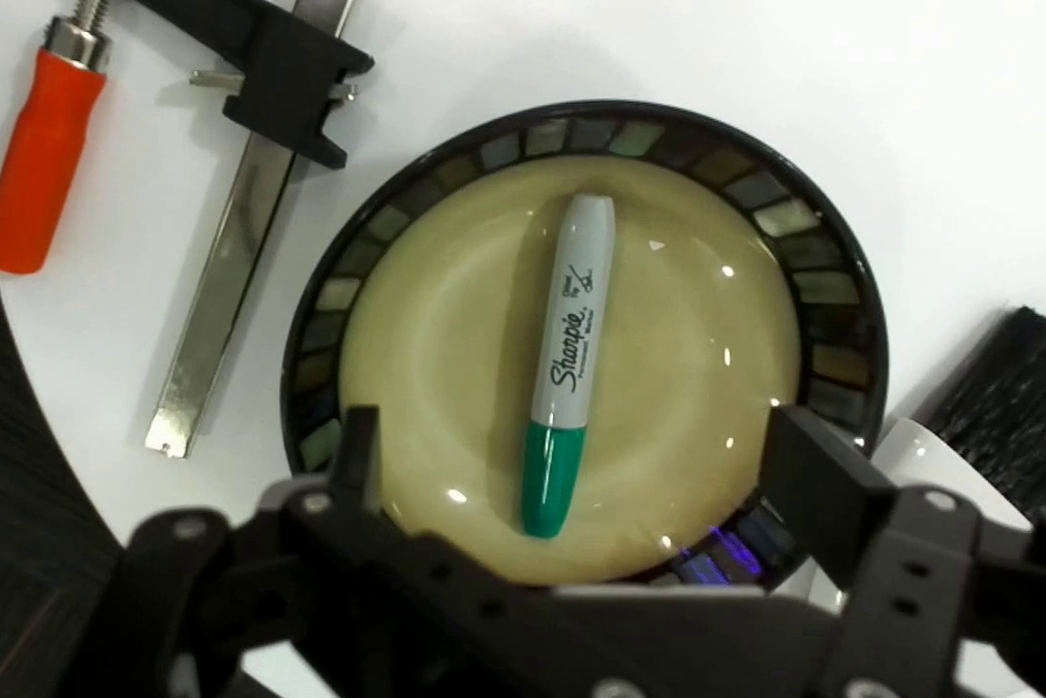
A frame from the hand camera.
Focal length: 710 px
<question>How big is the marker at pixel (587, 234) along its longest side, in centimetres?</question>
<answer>Taking its longest dimension, the marker at pixel (587, 234) measures about 12.4 centimetres.</answer>
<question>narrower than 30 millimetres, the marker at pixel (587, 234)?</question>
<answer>yep</answer>
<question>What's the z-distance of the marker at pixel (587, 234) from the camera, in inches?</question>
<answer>In camera coordinates, the marker at pixel (587, 234) has a depth of 9.0 inches.</answer>
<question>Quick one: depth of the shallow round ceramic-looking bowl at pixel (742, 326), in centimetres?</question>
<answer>The z-distance from the camera to the shallow round ceramic-looking bowl at pixel (742, 326) is 26.4 centimetres.</answer>
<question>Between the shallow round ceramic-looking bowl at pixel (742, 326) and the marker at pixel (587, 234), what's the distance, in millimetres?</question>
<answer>The estimated distance from the marker at pixel (587, 234) to the shallow round ceramic-looking bowl at pixel (742, 326) is 79 millimetres.</answer>
